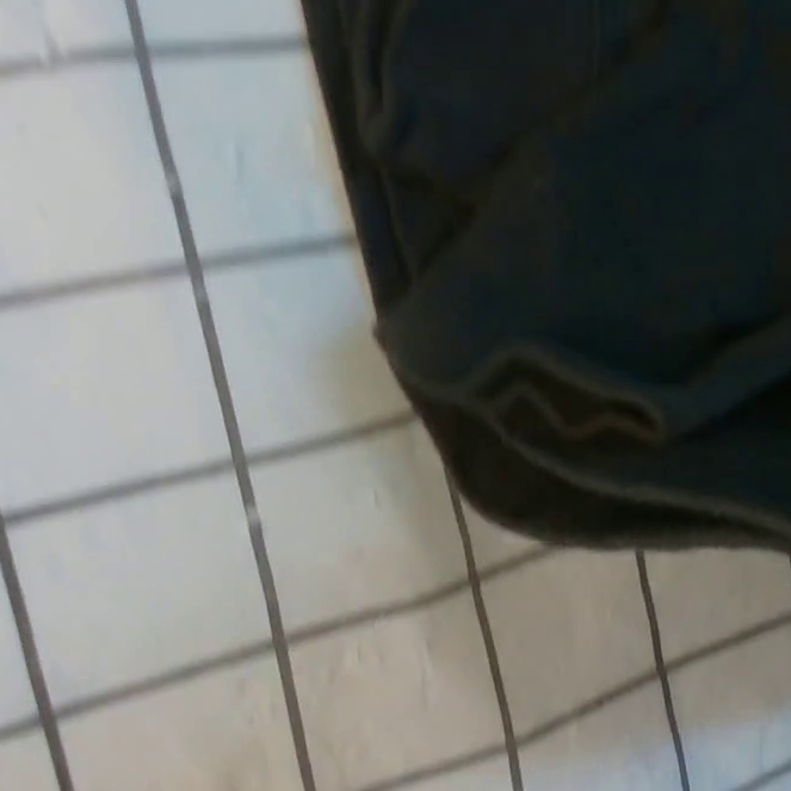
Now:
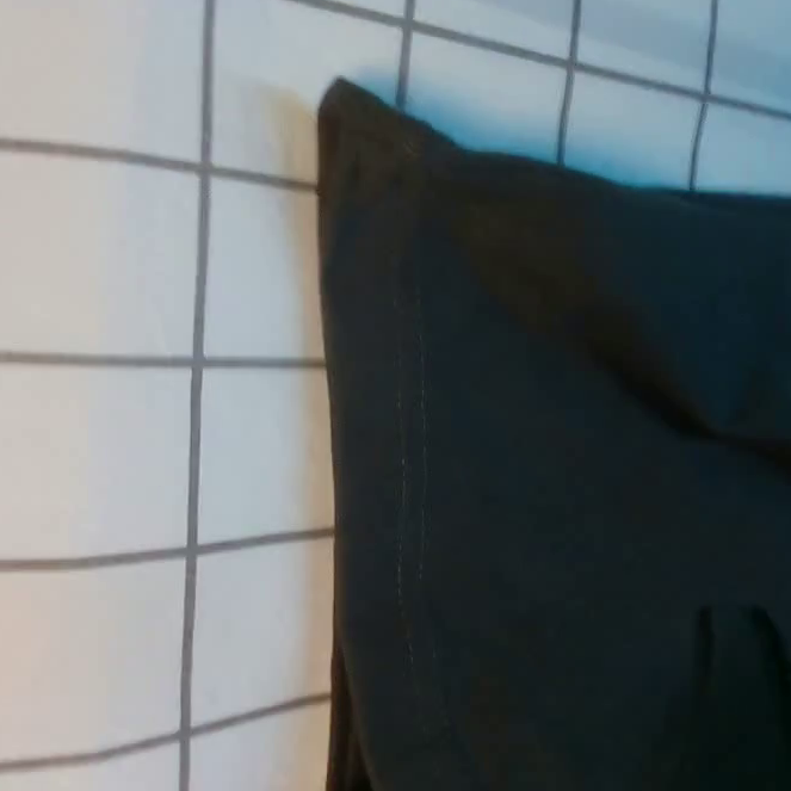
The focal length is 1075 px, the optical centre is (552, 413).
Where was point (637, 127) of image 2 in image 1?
out of view
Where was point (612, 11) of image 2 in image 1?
out of view
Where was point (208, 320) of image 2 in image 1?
out of view
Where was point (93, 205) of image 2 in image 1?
out of view
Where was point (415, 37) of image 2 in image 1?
out of view
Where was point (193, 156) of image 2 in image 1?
out of view
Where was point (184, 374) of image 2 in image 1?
out of view
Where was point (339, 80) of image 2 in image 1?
out of view
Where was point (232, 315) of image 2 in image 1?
out of view
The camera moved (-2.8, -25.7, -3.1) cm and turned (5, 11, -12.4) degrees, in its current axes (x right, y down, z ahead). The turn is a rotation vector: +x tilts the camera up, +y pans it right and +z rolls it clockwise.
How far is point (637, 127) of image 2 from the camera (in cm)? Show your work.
Same point in image 1: out of view, so can't triangulate
Depth ≈ 29.4 cm
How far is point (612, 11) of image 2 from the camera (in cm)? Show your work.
Same point in image 1: out of view, so can't triangulate
Depth ≈ 28.5 cm
